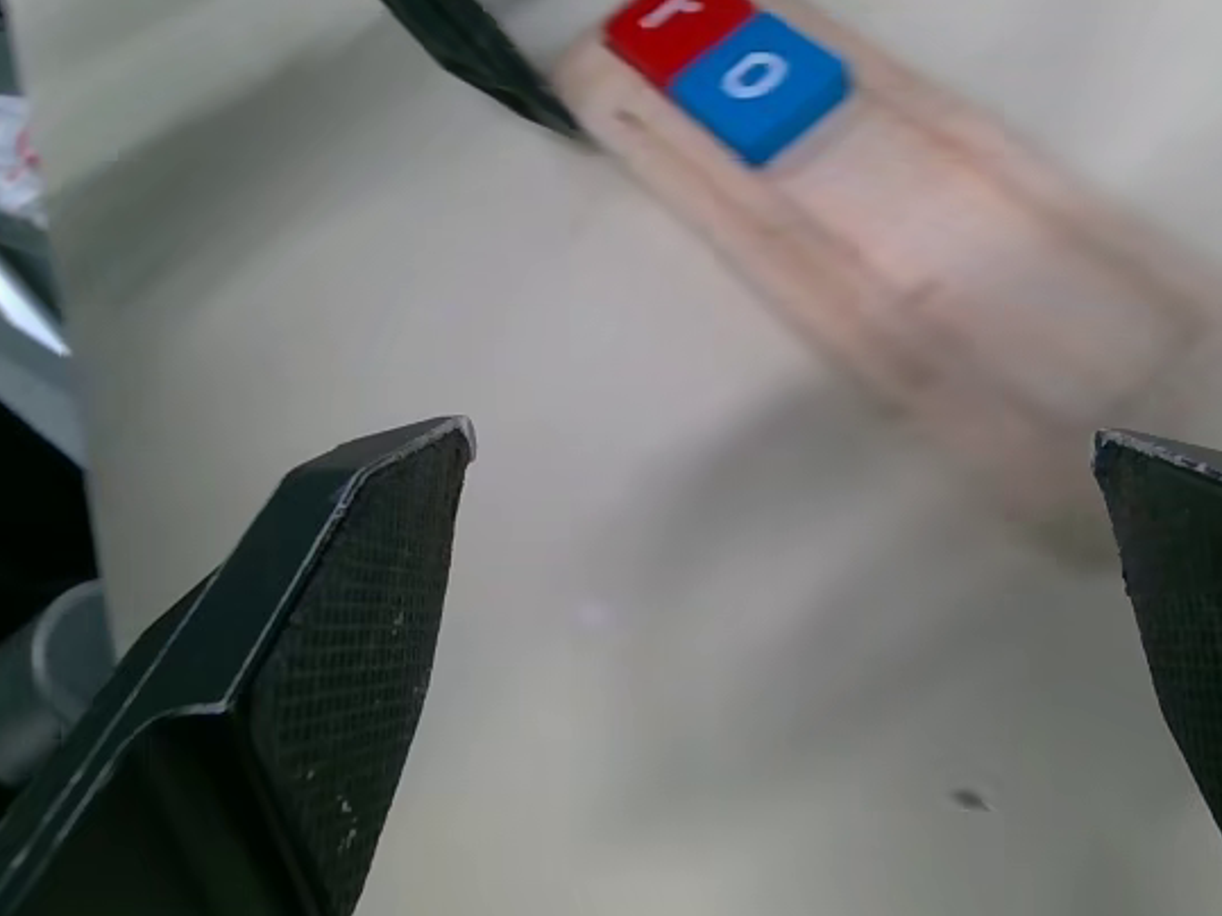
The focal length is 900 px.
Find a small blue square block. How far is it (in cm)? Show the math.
Position in the image: (762, 85)
Edge pixels: (710, 129), (813, 43)
Apparent size = sqrt((813 - 710)^2 + (129 - 43)^2) = 134 px
Physical size: about 3.5 cm
Depth = focal length * physical size / apparent size = 900 * 3.5 / 134 = 23.5 cm
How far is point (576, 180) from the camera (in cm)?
23.5
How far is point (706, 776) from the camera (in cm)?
15.1
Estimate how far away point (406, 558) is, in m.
0.082
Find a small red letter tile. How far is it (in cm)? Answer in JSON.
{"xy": [685, 10], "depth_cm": 24.2}
